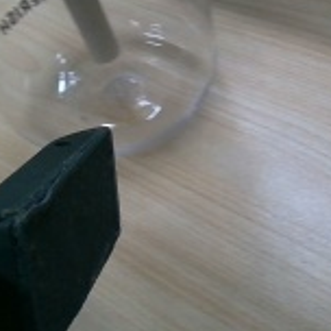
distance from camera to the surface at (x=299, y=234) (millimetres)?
127 mm
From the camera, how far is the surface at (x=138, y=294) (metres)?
0.130 m
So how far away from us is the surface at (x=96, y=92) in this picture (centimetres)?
15.9 cm
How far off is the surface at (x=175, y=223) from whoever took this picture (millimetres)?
139 mm
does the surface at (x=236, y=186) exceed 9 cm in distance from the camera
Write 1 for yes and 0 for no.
1
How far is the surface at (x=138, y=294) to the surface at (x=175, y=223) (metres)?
0.022 m
